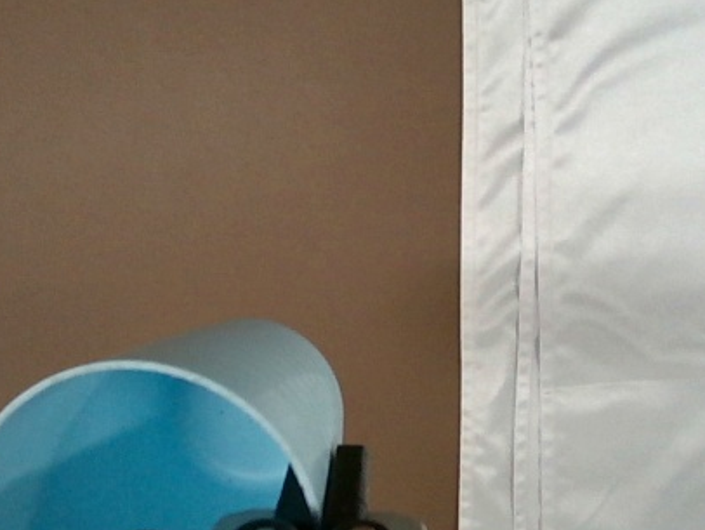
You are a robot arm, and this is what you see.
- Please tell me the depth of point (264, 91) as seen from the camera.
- That's 498 mm.
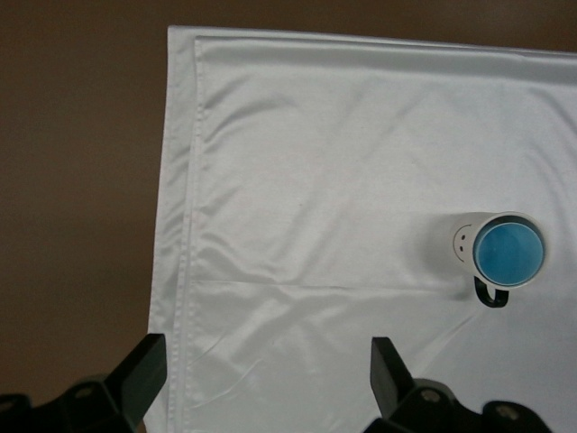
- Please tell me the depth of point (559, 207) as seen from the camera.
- That's 488 mm.
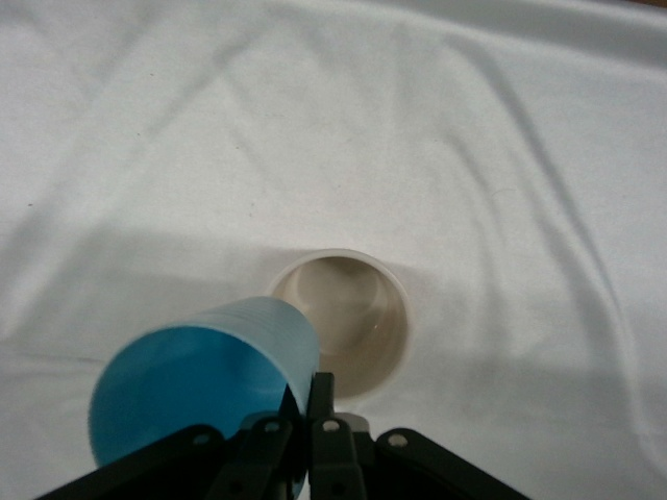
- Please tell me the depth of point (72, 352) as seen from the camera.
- That's 326 mm.
